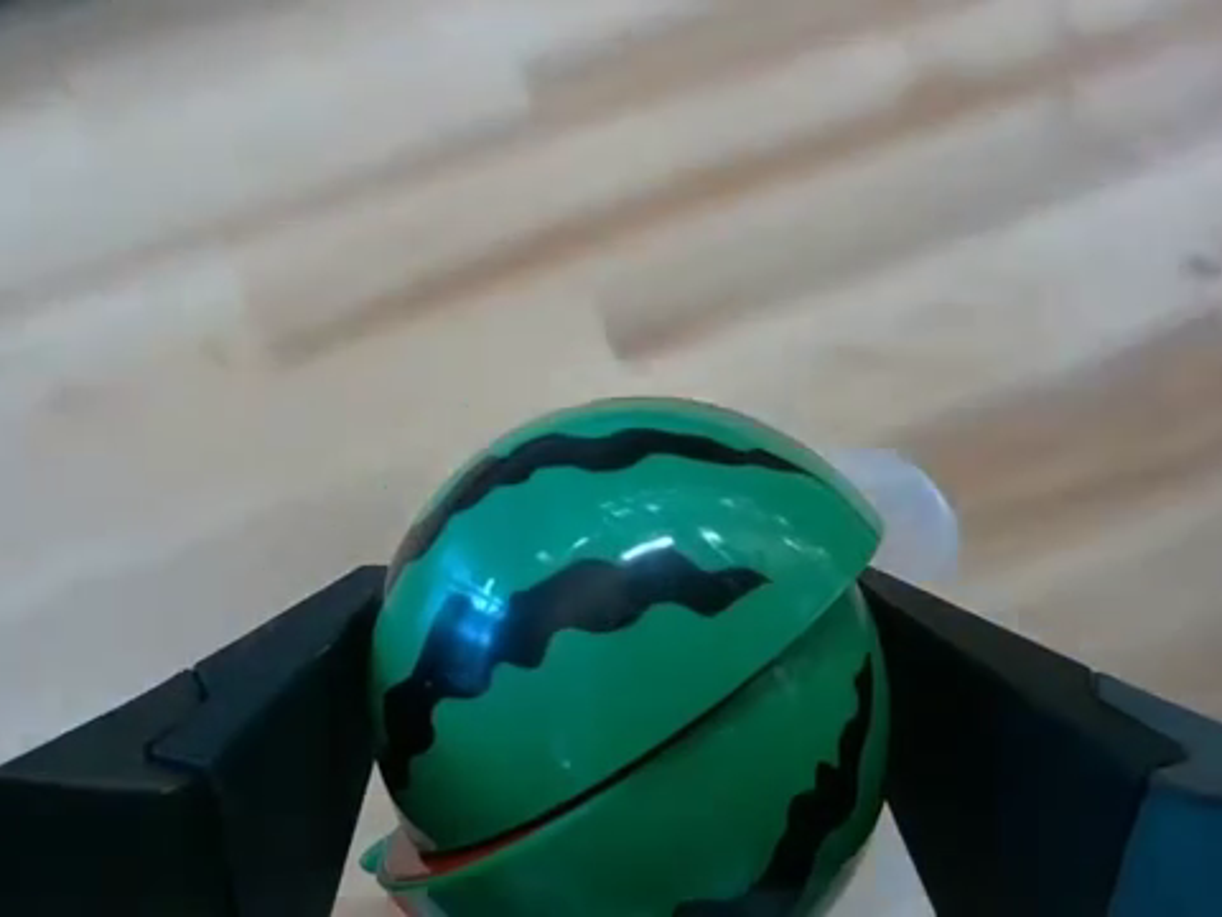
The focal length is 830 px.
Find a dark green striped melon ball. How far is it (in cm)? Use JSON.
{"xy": [642, 543], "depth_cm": 7.8}
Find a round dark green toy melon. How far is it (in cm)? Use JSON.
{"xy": [627, 640], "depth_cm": 7.5}
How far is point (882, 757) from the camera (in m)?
0.09
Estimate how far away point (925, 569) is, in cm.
30.9
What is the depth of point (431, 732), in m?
0.08
